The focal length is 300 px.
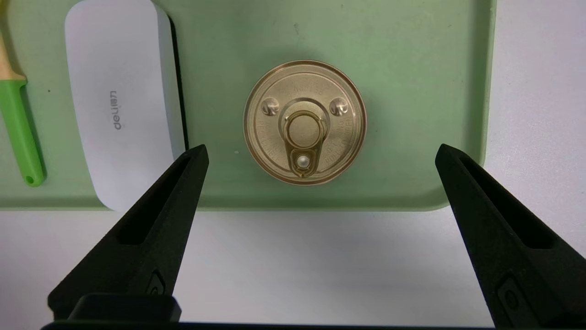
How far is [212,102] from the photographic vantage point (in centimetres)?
19.9

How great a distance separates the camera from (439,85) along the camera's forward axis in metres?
0.18

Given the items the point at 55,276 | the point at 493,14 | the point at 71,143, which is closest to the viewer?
the point at 493,14

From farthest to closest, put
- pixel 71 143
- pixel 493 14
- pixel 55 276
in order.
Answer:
pixel 55 276 > pixel 71 143 > pixel 493 14

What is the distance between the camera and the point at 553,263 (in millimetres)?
66

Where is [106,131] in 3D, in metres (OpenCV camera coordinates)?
(-0.114, -0.021, 0.178)

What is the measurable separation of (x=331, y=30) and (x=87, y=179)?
206 millimetres

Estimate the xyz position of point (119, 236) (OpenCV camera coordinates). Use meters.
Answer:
(-0.044, 0.018, 0.075)

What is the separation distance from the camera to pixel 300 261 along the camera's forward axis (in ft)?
0.70

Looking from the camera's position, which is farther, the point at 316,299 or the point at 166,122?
the point at 316,299

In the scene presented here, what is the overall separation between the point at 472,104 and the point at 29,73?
302 millimetres

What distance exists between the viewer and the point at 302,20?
0.598 feet

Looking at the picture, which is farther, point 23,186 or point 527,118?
point 23,186

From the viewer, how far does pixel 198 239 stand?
0.730ft

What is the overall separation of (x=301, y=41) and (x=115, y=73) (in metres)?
0.11

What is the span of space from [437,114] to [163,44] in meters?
0.17

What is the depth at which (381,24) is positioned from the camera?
177mm

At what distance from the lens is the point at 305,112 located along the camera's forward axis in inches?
6.20

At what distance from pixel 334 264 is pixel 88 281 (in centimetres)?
17.2

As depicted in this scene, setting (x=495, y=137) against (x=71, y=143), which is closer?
(x=495, y=137)

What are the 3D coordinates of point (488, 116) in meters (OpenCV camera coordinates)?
(0.116, -0.030, 0.178)

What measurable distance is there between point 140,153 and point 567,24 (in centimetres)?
25.6

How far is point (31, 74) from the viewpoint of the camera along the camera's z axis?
212 millimetres
